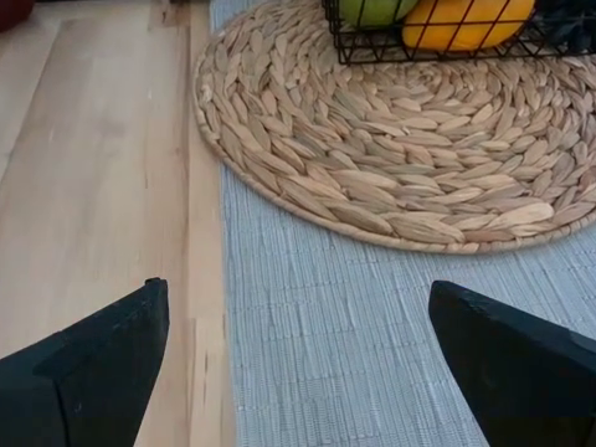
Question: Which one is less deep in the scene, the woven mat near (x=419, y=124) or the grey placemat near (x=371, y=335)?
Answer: Looking at the woven mat near (x=419, y=124) and the grey placemat near (x=371, y=335), what sits nearer the lens is the grey placemat.

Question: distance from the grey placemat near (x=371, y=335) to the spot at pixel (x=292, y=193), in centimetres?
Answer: The real-world distance between the grey placemat near (x=371, y=335) and the spot at pixel (x=292, y=193) is approximately 10.4 centimetres.

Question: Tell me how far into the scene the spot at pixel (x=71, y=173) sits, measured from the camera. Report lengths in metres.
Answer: From where the picture was taken, the spot at pixel (x=71, y=173) is about 0.288 metres away.

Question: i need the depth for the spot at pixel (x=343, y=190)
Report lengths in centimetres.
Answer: The range from the camera to the spot at pixel (x=343, y=190) is 27.8 centimetres.

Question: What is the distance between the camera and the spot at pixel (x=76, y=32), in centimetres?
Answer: The camera is separated from the spot at pixel (x=76, y=32) by 39.8 centimetres.

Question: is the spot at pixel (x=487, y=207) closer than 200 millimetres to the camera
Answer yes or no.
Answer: no

